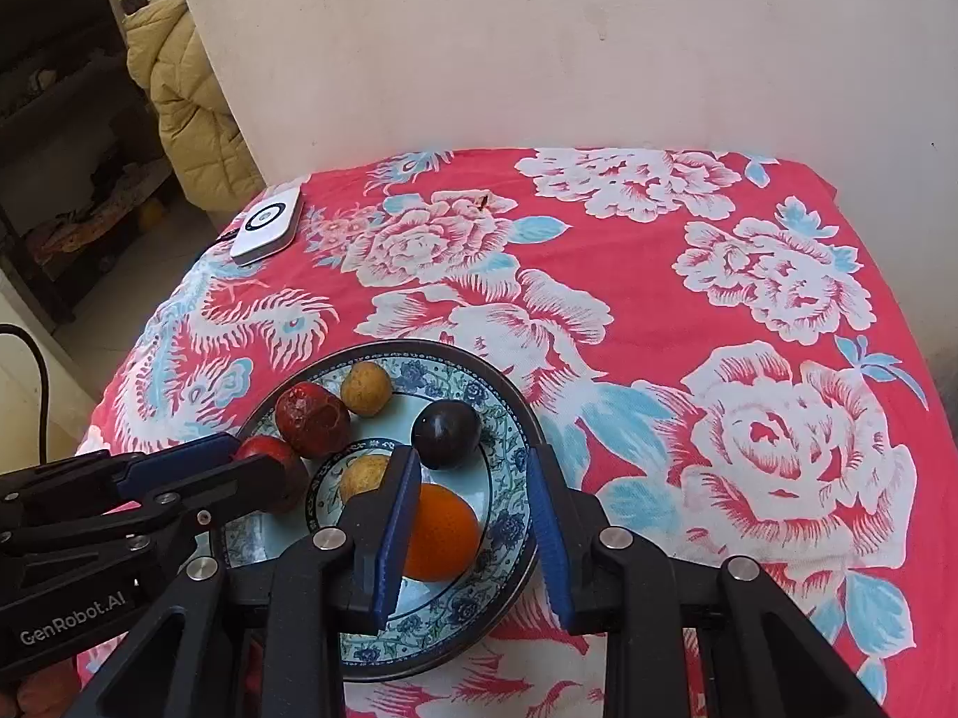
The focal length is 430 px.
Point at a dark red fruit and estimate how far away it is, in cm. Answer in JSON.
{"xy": [313, 421], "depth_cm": 16.2}
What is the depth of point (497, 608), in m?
0.12
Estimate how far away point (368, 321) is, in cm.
23.9
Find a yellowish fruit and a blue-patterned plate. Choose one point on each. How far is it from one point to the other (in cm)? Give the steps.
Yellowish fruit: pixel (367, 386), depth ~ 17.6 cm
Blue-patterned plate: pixel (437, 620), depth ~ 12.3 cm
Gap in the image plane ~ 8.2 cm
Depth gap = 17.6 - 12.3 = 5.3 cm
Distance = sqrt(gap in the image plane**2 + depth gap**2) = sqrt(8.2**2 + 5.3**2) = 9.8 cm
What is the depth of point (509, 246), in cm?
26.0
